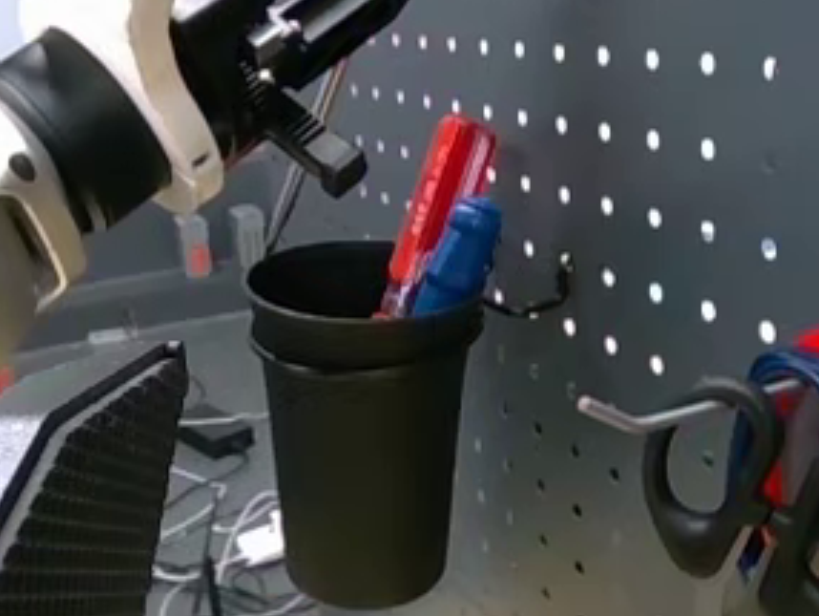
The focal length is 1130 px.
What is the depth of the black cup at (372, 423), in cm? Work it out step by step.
Actual span ≈ 6.5 cm
Edge pixels: (272, 434), (460, 414)
Span in the image = √((460 - 272)² + (434 - 414)²) = 189 px
Depth = focal length × actual span / span in the image = 1130 × 6.5 / 189 = 38.9 cm
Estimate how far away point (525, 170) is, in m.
0.395
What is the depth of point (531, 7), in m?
0.374
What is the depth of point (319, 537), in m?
0.394
